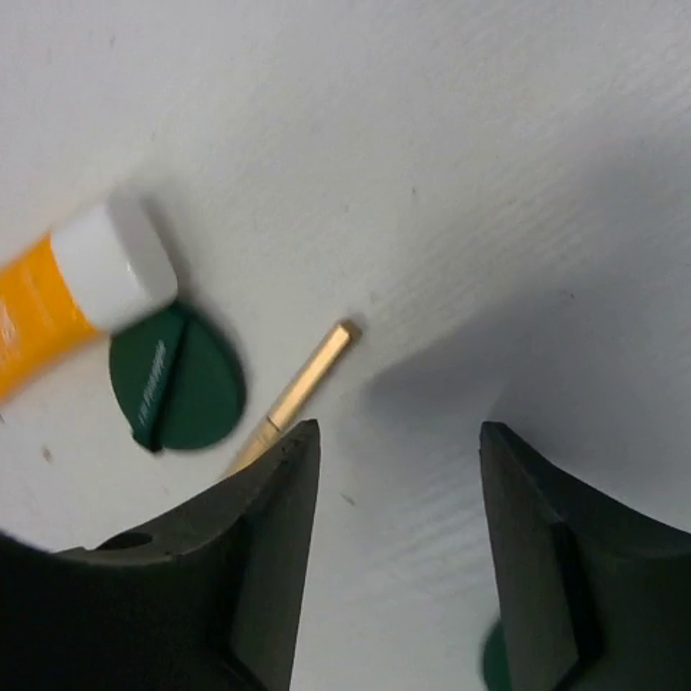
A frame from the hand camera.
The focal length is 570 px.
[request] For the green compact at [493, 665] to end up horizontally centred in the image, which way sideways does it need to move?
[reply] Left.
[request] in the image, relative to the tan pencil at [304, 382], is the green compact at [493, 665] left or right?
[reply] Right.
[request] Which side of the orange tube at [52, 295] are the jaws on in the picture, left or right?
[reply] Right.
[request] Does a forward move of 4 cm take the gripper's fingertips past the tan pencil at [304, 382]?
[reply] Yes.
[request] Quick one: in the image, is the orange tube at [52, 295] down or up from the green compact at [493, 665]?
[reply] Up.
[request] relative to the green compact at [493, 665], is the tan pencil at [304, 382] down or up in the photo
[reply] Up.
